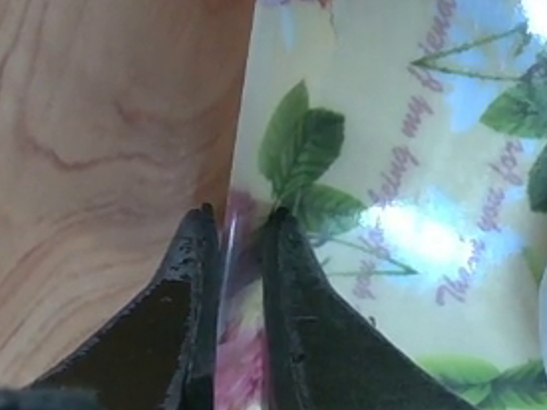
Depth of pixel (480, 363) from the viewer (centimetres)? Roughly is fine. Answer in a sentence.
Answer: The estimated depth of pixel (480, 363) from the camera is 16 centimetres.
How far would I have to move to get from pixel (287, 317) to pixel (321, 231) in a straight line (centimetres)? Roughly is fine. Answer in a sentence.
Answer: The straight-line distance between pixel (287, 317) and pixel (321, 231) is 5 centimetres.
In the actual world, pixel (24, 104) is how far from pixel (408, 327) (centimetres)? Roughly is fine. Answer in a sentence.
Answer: The vector from pixel (24, 104) to pixel (408, 327) has a length of 8 centimetres.
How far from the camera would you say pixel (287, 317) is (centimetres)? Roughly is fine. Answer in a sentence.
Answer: The image puts pixel (287, 317) at a depth of 10 centimetres.
